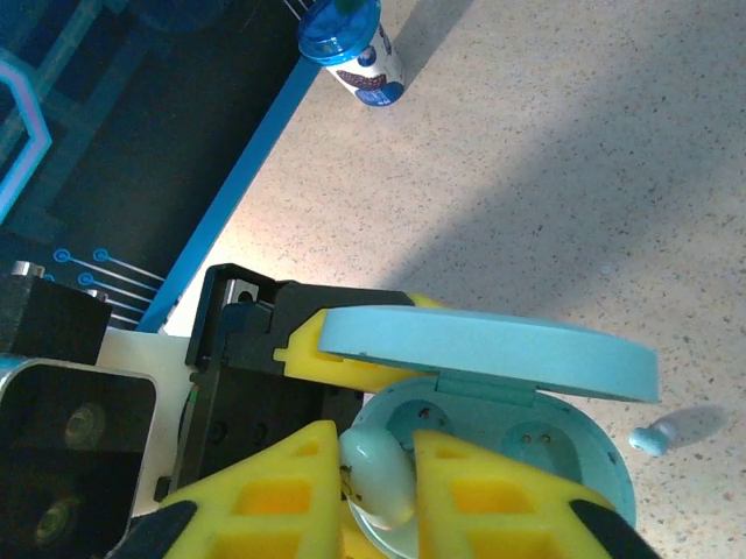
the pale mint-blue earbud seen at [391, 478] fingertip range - 1.3 centimeters
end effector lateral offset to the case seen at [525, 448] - 2.9 centimeters right
